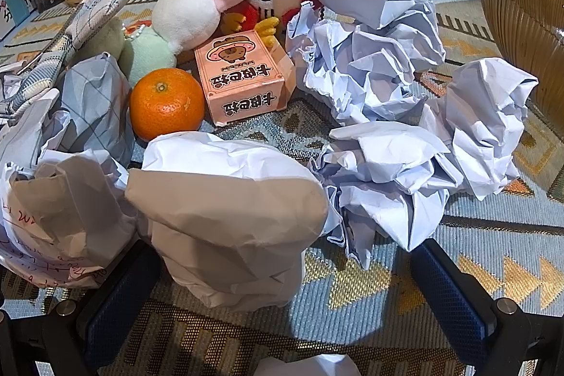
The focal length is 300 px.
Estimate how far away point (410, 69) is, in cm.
12.6
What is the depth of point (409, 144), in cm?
9.7
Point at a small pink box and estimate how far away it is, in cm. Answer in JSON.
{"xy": [247, 77], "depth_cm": 14.3}
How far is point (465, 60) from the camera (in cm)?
19.0
